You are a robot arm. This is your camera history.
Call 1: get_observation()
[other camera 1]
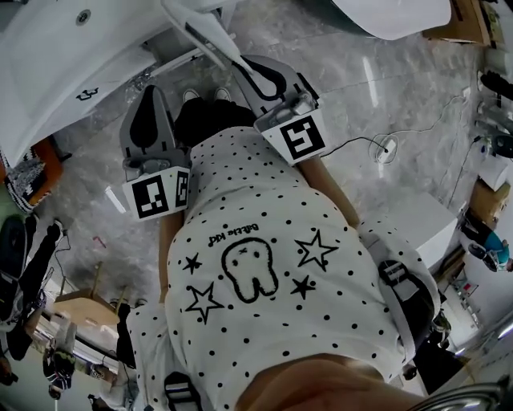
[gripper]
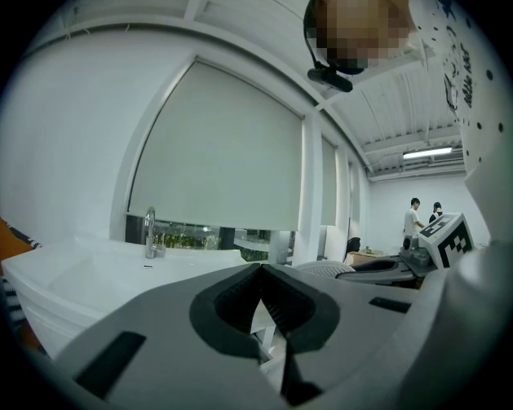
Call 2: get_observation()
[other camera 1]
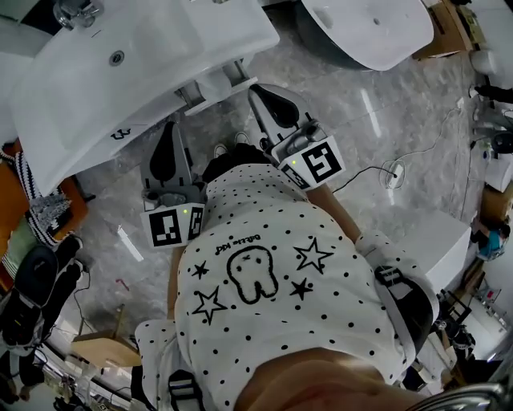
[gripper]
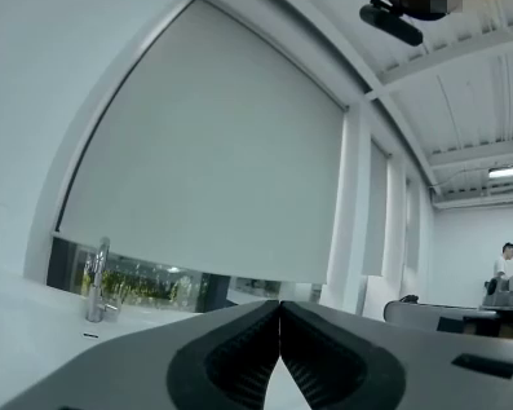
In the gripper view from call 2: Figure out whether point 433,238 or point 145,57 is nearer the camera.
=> point 145,57
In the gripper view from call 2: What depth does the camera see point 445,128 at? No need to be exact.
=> 6ft
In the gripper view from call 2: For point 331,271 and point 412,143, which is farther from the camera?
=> point 412,143
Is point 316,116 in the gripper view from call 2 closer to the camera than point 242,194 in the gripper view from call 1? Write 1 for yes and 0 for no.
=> 0
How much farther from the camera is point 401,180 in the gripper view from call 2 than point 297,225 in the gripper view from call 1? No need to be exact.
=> 2ft
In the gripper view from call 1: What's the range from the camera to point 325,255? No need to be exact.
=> 6ft
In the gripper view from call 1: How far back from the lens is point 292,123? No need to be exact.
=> 5ft
